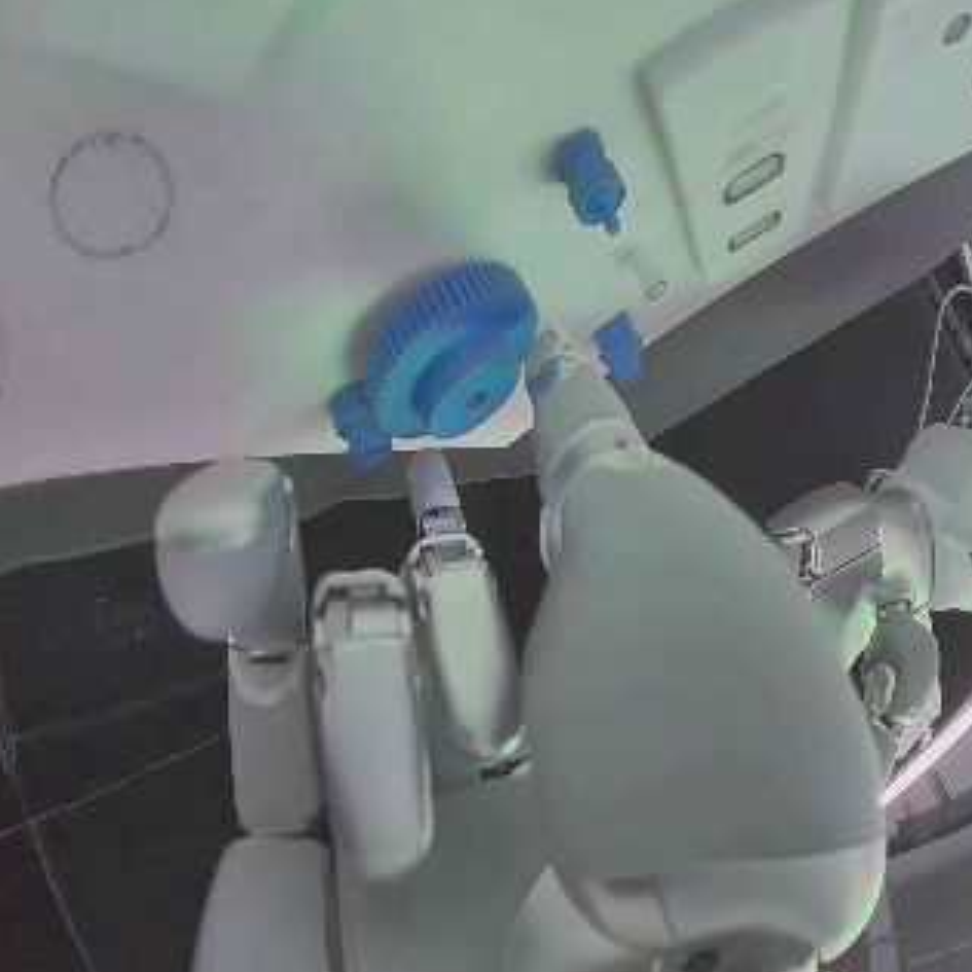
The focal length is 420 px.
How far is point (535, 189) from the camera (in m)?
0.099
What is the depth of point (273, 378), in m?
0.110
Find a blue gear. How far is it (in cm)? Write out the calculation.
Position in the image: (448, 359)
Endpoints: (381, 427), (522, 285)
Span in the image = √((522 − 381)² + (427 − 285)²) = 200 px
Real span ≈ 5.8 cm
Distance = focal length × real span / span in the image = 420 × 5.8 / 200 = 12.2 cm
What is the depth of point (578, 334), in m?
0.196
